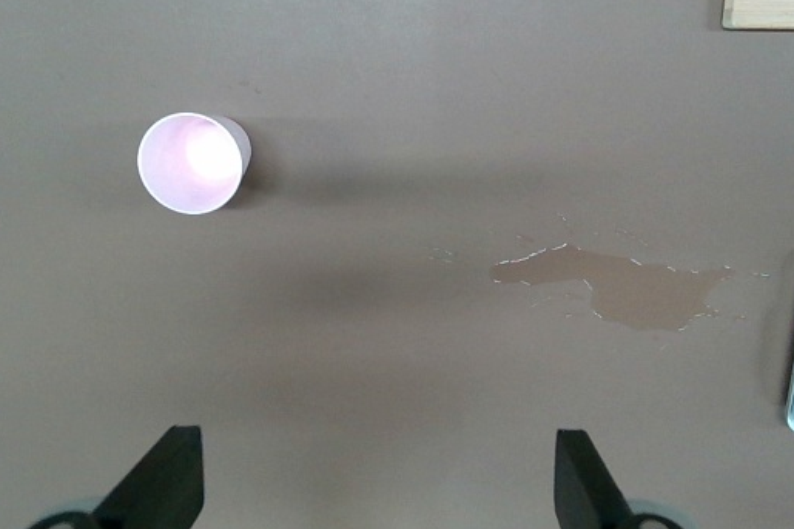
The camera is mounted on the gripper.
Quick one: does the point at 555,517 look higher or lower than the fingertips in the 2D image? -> lower
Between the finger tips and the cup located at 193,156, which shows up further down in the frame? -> the finger tips
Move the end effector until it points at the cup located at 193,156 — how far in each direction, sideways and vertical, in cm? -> left 18.4 cm / up 8.3 cm
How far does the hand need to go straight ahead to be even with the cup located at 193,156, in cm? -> ~35.4 cm
